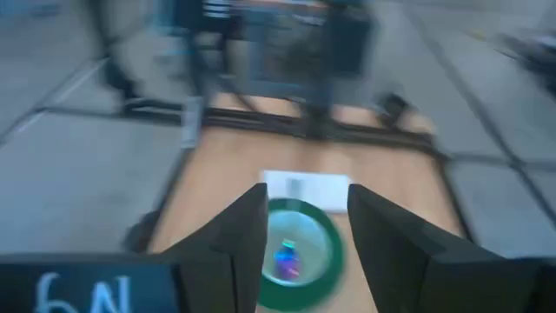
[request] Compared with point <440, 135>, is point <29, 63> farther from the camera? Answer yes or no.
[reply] Yes
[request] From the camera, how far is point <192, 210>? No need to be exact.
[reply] About 0.7 metres
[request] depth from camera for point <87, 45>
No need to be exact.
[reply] About 3.1 metres
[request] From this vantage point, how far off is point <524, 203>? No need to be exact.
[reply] About 1.9 metres
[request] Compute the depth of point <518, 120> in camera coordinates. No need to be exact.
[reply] About 2.6 metres
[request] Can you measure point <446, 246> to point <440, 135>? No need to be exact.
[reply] About 2.7 metres
